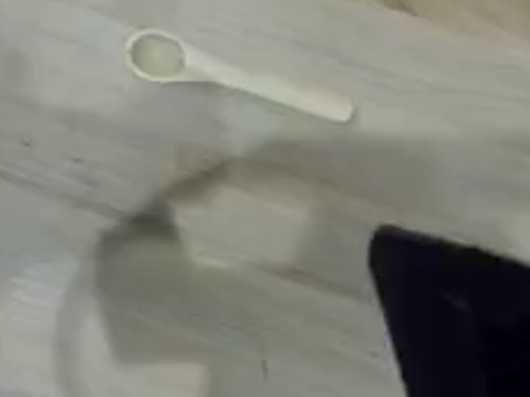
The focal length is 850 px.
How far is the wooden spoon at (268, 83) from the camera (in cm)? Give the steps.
True size ≈ 11.2 cm
Opposite edges: (124, 47), (354, 105)
Apparent size = √((354 − 124)² + (105 − 47)²) = 237 px
Depth = focal length × true size ÷ apparent size = 850 × 11.2 ÷ 237 = 40.2 cm
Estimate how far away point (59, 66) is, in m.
0.408
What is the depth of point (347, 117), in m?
0.401
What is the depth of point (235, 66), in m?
0.405
